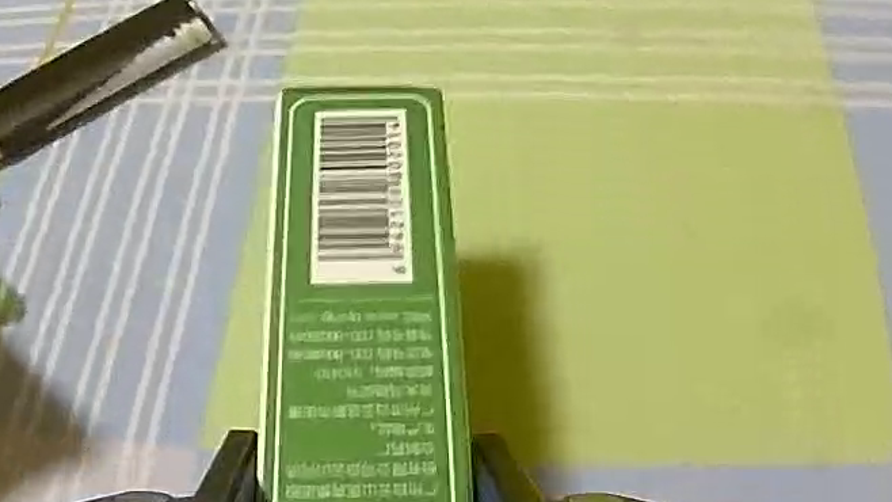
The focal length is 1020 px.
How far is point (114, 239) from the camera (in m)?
0.245
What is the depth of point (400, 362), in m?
0.134
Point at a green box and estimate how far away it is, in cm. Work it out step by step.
Location: (363, 348)
Edges: (259, 408), (466, 415)
Size in the image = sqrt((466 - 259)^2 + (415 - 408)^2) = 207 px
Physical size: about 2.7 cm
Depth = focal length * physical size / size in the image = 1020 * 2.7 / 207 = 13.3 cm
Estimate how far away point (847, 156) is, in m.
0.229
